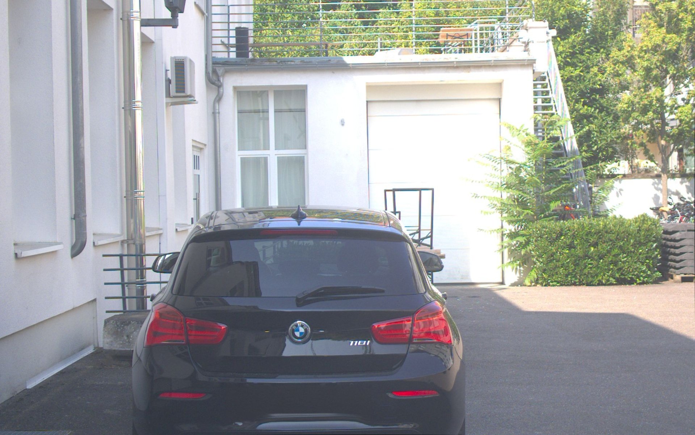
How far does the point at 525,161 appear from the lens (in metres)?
21.9

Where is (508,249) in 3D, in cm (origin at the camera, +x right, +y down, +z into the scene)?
(298, 66, 2264)

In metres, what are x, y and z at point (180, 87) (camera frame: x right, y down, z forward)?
(-2.23, -1.69, 16.83)

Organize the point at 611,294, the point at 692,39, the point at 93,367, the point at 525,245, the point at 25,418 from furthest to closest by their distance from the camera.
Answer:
1. the point at 692,39
2. the point at 525,245
3. the point at 611,294
4. the point at 93,367
5. the point at 25,418

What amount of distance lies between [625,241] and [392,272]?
14482 millimetres

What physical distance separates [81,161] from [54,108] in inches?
28.8

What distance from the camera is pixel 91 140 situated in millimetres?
11005

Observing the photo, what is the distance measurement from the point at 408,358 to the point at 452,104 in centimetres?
1693

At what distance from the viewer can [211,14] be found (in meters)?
21.0

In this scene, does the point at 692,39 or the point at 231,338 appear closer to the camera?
the point at 231,338

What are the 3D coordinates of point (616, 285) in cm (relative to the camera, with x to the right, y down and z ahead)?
(440, 116, 2007)

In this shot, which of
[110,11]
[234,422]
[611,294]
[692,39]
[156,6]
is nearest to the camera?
[234,422]

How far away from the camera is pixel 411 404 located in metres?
5.99

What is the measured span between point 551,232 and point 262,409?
47.9 ft

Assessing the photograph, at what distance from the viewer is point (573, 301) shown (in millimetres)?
17545

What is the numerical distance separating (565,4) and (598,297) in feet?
55.4

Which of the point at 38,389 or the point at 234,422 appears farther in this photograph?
the point at 38,389

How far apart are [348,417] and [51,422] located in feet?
10.3

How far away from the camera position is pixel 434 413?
6.00 meters

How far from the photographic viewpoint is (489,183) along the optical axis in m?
22.7

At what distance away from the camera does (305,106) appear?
889 inches

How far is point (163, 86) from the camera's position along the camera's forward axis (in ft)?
52.4

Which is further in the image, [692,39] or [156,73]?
[692,39]
